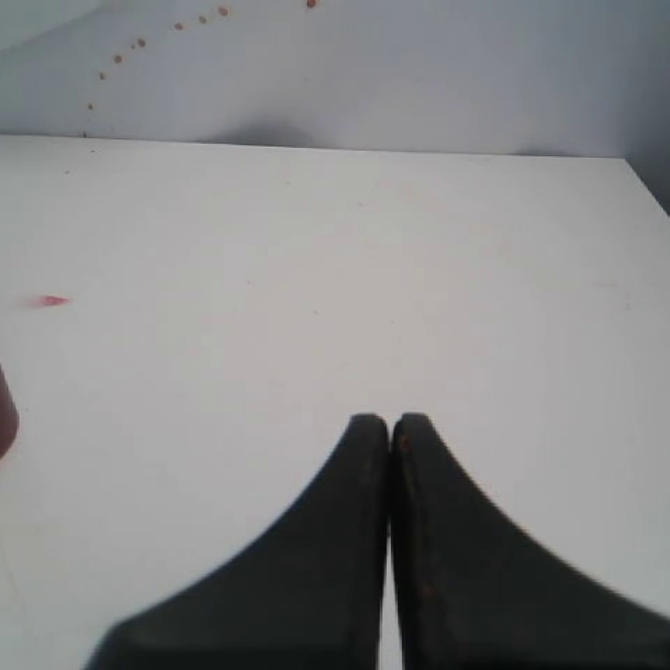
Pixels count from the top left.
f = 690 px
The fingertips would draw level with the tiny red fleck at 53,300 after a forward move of 34.1cm.
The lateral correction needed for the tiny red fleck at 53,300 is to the left.
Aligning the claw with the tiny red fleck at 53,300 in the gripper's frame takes 21.7cm to the left and 8.5cm down.
